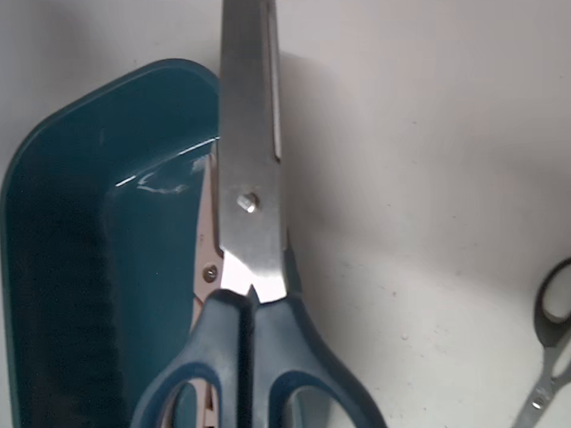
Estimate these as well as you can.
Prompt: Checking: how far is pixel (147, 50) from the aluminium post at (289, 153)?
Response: no aluminium post visible

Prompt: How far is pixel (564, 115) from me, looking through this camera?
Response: ~21.3 cm

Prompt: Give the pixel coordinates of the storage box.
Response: (68, 354)

